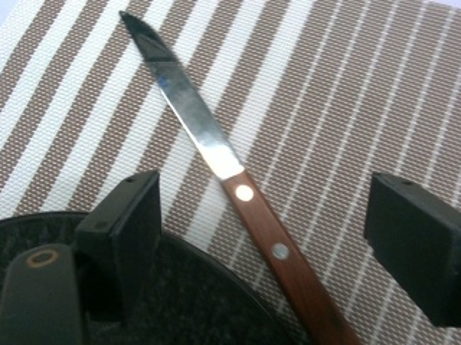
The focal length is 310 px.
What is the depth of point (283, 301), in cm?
12.9
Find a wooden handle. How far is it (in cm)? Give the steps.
Pixel: (323, 319)
Edges: (274, 273), (301, 255)
Size in pixels = √((301 - 274)² + (273 - 255)²) = 32 px
Physical size ≈ 1.3 cm
Depth = focal length · physical size / size in pixels = 310 · 1.3 / 32 = 12.6 cm
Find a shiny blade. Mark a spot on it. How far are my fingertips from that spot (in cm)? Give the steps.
Where the fingertips would meet: at (259, 190), depth ≈ 11.2 cm
Shiny blade: at (193, 112), depth ≈ 14.7 cm
Ahead = object depth - fingertip depth = 14.7 - 11.2 = 3.5 cm
Right of the fingertips ≈ -2.8 cm
Down from the fingertips ≈ -3.4 cm
Straight-line distance = √(ahead² + right² + down²) = √(3.5² + (-2.8)² + (-3.4)²) = 5.6 cm
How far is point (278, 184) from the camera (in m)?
0.138
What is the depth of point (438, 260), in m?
0.070
